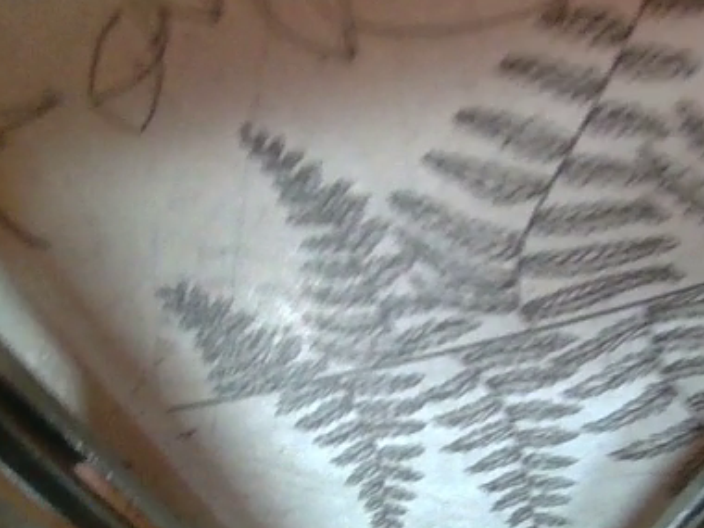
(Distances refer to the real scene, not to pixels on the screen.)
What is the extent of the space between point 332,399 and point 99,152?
3.4 centimetres

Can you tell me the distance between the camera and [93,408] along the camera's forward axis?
82mm

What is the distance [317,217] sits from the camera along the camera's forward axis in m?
0.068

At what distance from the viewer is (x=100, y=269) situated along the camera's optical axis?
0.072m

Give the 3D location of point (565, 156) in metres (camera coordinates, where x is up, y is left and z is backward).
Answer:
(0.009, -0.019, -0.063)

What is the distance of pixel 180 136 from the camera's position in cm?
6.5

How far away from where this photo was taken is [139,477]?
0.289 ft

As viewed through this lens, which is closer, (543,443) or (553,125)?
(553,125)

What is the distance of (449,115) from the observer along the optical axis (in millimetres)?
62

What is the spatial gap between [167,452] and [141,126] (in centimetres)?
4.0

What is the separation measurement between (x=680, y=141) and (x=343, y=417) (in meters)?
0.045

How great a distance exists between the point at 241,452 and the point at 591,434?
0.041 metres

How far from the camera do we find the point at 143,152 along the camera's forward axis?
66mm

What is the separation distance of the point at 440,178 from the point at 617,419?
0.037 metres

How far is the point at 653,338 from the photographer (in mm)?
73

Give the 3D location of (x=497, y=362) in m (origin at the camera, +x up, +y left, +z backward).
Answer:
(-0.011, -0.016, -0.076)

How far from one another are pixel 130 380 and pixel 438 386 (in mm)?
33

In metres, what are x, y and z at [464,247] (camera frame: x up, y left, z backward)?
(0.002, -0.011, -0.069)

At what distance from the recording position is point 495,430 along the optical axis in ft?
0.266
